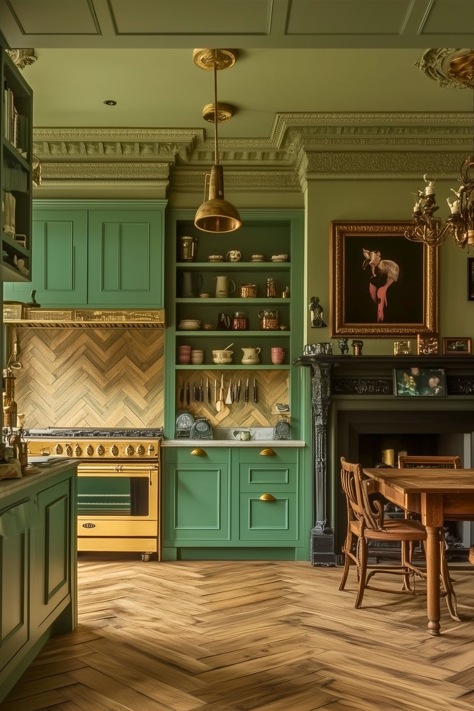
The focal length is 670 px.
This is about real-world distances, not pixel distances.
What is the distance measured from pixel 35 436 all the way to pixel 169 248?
1.95 m

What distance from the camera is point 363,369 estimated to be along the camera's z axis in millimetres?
5292

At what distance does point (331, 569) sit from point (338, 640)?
161cm

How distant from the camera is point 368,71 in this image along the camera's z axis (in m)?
4.36

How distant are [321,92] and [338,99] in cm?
20

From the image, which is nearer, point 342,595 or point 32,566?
point 32,566

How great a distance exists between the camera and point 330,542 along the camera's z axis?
520cm

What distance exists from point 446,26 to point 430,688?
276 cm

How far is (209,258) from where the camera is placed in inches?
230

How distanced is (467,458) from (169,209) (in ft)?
10.6

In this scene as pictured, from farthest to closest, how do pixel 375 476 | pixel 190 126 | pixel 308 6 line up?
pixel 190 126 > pixel 375 476 > pixel 308 6

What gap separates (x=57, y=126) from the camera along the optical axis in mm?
5285

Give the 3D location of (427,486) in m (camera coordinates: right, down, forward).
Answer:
(1.03, 0.71, 3.65)

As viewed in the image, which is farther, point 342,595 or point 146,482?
point 146,482

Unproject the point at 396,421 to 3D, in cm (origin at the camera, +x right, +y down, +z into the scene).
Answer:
(126, 53, 535)

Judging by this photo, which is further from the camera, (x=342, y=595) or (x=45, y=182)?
(x=45, y=182)

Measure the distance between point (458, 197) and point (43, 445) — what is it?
3.54 metres

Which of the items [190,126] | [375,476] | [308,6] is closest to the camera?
[308,6]

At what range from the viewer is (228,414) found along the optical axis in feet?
19.5

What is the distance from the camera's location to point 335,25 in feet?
8.72

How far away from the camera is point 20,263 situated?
10.6ft

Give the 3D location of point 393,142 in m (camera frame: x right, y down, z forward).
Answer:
(1.23, -1.68, 5.34)

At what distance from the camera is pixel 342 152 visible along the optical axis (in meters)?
5.39
